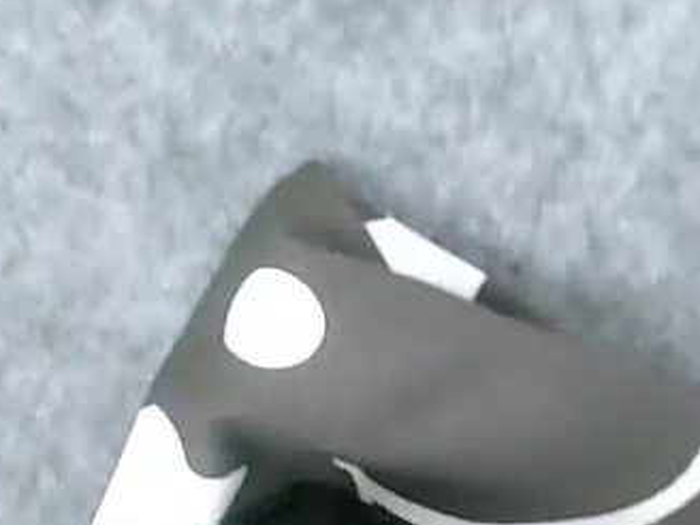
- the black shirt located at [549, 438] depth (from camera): 4.5 inches
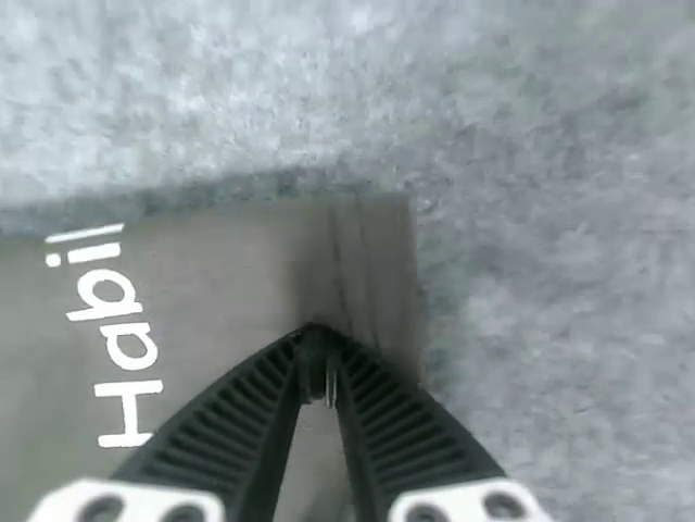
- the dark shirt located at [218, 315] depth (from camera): 5.1 inches
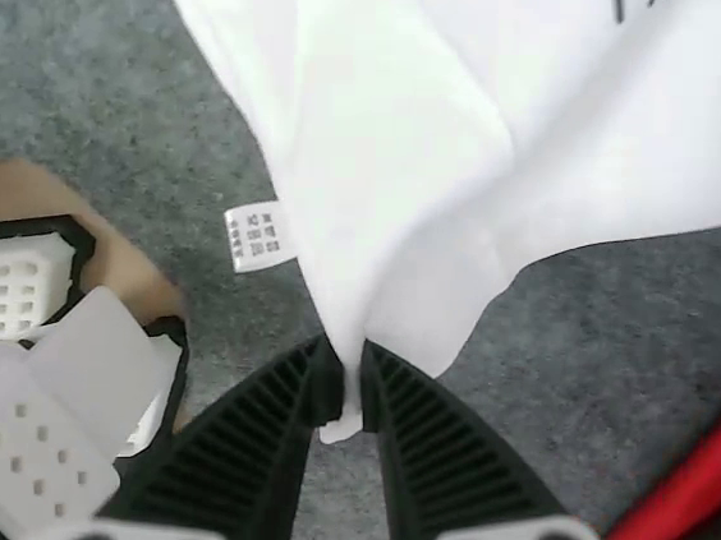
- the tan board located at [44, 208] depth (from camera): 8.6 inches
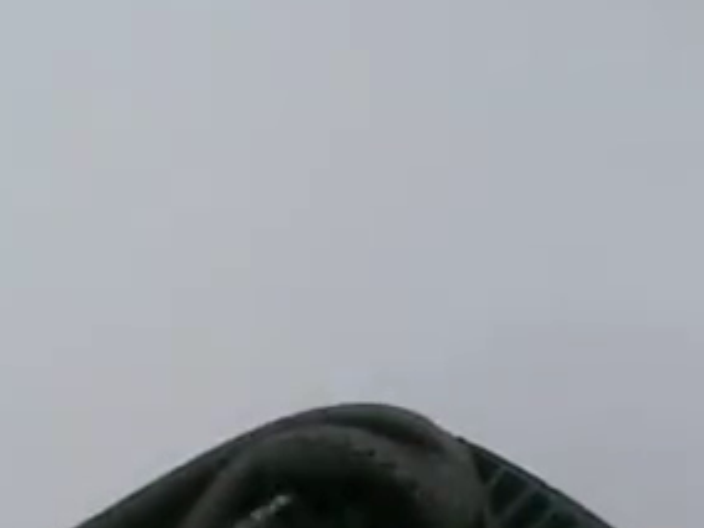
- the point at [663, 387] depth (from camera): 18.9 inches
